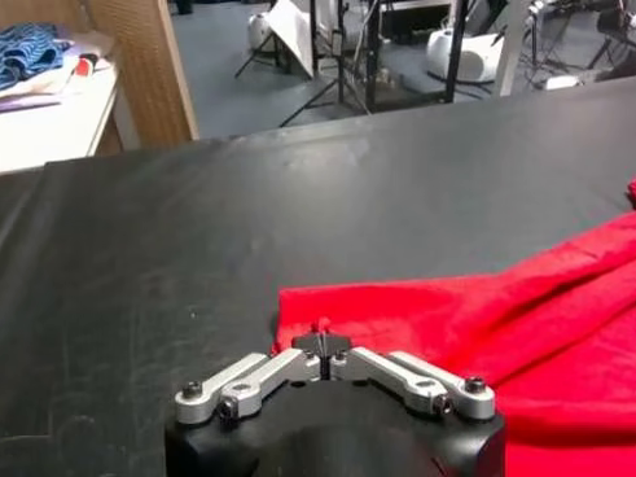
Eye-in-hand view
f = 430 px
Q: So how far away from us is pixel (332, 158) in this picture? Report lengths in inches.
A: I'd estimate 19.5 inches.
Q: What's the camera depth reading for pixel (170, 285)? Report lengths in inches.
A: Estimated at 13.5 inches.
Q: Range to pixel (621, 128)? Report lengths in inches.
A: That's 20.7 inches.
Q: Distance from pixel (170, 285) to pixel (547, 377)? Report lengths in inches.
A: Roughly 10.9 inches in a straight line.
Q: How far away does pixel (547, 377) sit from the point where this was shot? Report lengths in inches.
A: I'd estimate 10.4 inches.
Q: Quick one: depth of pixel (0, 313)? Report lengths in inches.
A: 12.8 inches, roughly.
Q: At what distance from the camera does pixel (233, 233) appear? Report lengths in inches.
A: Close to 15.6 inches.
